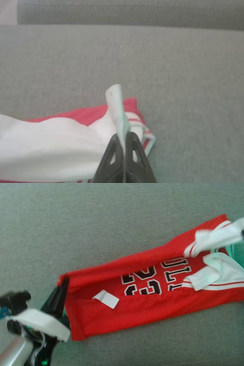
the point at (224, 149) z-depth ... 164 millimetres
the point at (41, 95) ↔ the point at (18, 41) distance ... 124 millimetres
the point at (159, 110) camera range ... 192 millimetres
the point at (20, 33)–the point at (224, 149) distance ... 311 millimetres
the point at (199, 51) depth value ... 258 millimetres
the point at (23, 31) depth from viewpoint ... 310 millimetres
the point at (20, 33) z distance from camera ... 305 millimetres
